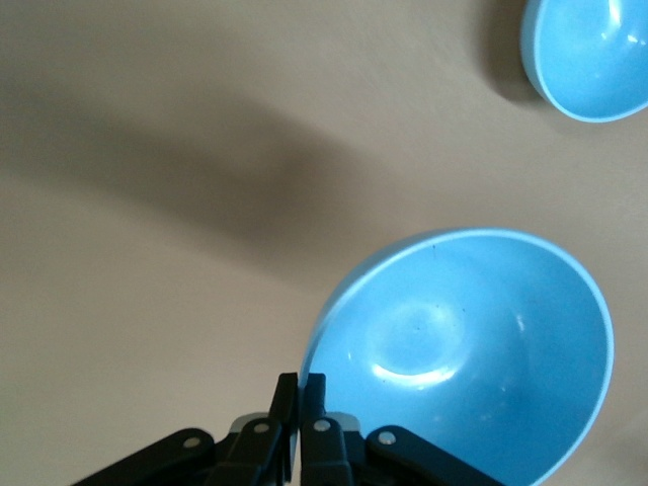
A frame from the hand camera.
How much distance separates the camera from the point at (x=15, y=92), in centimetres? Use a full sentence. From the lens, the point at (x=15, y=92) is about 28.3 cm away.
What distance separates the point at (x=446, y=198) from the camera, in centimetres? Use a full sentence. The camera sees the point at (x=446, y=198) at a depth of 37.0 cm.
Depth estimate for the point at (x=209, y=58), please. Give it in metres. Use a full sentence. Looking through the camera, the point at (x=209, y=58) is about 0.288 m away.
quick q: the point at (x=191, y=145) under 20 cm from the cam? no
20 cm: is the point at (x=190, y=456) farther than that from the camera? no
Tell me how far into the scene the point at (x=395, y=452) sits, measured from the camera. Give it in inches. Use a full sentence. The distance between the lens and the point at (x=395, y=452) is 4.0 in.
